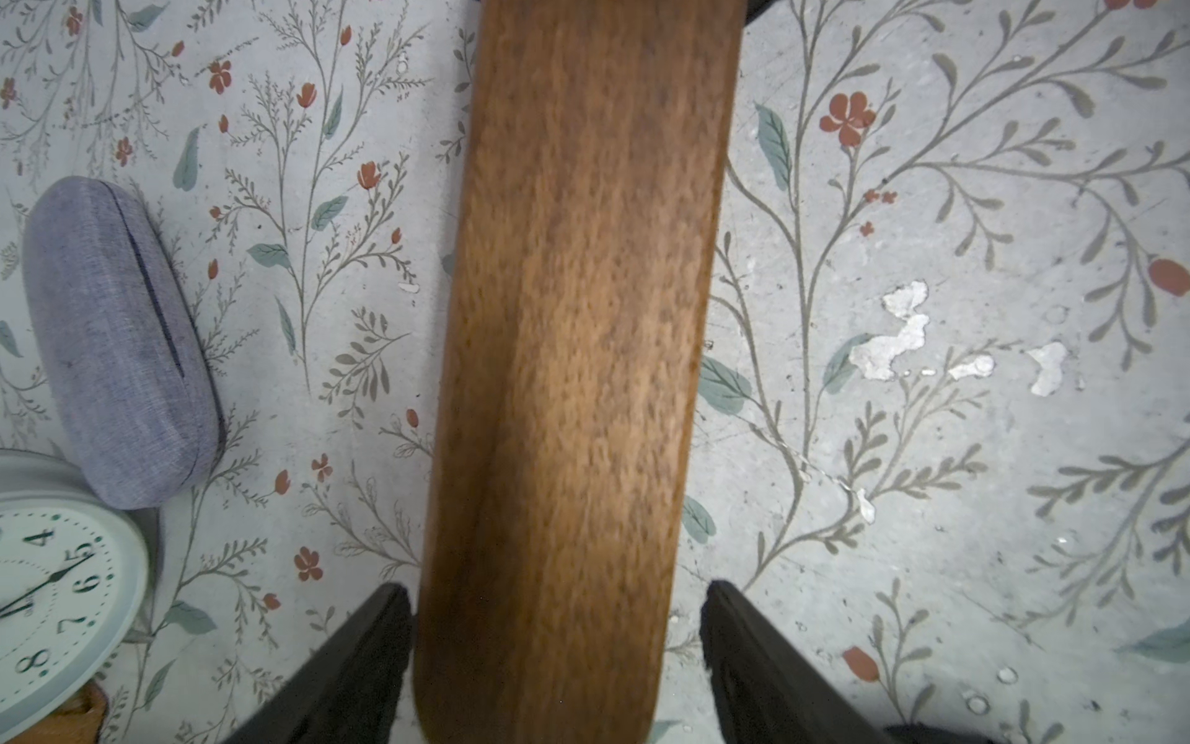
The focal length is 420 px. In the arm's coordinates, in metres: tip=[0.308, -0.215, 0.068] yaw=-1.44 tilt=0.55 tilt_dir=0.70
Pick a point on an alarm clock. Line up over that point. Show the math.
Alarm clock: at (72, 546)
Spot straight below the gripper: (618, 513)
Offset right in the image ≈ -0.232 m
Offset up in the image ≈ -0.023 m
Image right, in the arm's axes = (cos(yaw), sin(yaw)) = (cos(-1.44), sin(-1.44)) = (0.130, -0.991)
Image up, in the arm's axes = (-sin(yaw), cos(yaw)) = (0.991, 0.130)
Move = offset right · image right + offset up · image up = -0.232 · (0.130, -0.991) + (-0.023) · (0.991, 0.130) = (-0.053, 0.227) m
New position = tip + move = (0.308, -0.215) + (-0.053, 0.227) = (0.255, 0.012) m
Length of the move = √((-0.053)² + 0.227²) = 0.233 m
Lined up before the move (within 0.02 m)? 0.233 ≥ 0.02, so no
